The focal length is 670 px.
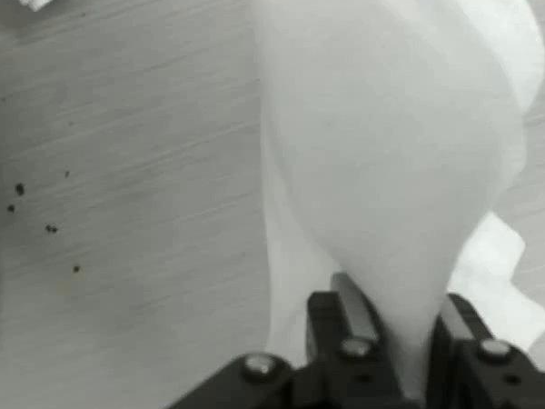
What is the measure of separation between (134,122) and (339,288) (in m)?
0.237

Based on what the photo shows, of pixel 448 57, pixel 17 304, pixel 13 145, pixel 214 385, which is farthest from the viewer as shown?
pixel 17 304

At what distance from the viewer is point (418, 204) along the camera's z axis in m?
0.150

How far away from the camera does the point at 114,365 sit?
0.416m

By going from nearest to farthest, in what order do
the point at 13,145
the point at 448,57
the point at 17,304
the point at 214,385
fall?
1. the point at 214,385
2. the point at 448,57
3. the point at 13,145
4. the point at 17,304

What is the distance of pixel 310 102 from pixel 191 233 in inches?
9.87

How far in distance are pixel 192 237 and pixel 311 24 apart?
260 millimetres

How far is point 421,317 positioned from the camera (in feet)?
0.480

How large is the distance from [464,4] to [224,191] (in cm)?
25.1

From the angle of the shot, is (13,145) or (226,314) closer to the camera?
(13,145)

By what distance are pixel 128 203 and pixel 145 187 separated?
1.4cm

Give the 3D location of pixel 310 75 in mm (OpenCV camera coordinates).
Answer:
(8, -28, 149)

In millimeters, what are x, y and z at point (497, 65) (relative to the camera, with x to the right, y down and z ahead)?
(49, -30, 149)

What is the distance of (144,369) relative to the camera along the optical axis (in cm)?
41.9

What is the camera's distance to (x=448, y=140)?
0.147 meters

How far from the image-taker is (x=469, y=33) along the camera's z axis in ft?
0.480

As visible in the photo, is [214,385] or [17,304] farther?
[17,304]

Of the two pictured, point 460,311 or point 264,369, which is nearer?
point 264,369

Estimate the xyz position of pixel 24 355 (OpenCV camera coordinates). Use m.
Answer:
(-0.154, 0.094, 0.406)

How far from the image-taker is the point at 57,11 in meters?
0.345

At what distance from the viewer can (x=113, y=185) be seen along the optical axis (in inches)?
14.86

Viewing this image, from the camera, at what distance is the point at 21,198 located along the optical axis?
0.374 meters
